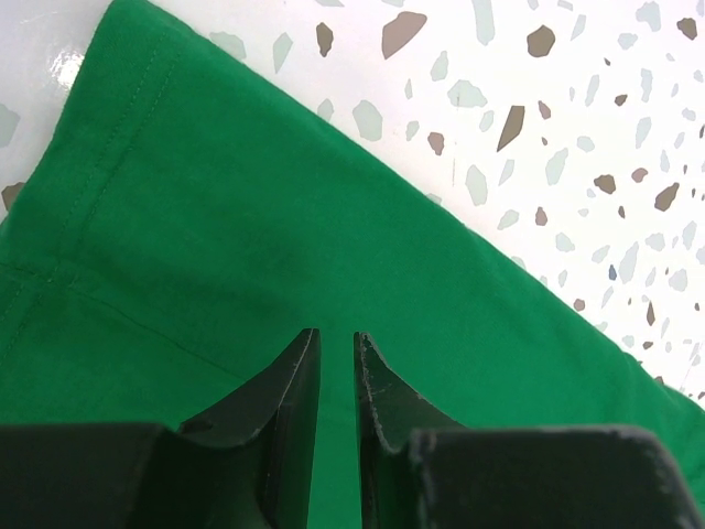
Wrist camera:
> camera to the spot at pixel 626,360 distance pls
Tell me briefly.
28.0 cm.
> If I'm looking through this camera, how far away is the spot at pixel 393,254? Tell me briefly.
Maybe 20.0 cm.
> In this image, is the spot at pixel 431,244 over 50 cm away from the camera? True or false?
False.
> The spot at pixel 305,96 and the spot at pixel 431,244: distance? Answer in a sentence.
That's roughly 8.7 cm.
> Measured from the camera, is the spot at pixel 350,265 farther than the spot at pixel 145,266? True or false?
True.
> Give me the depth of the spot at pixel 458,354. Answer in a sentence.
It's about 22.7 cm away.
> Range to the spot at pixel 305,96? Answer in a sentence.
I'd estimate 17.5 cm.
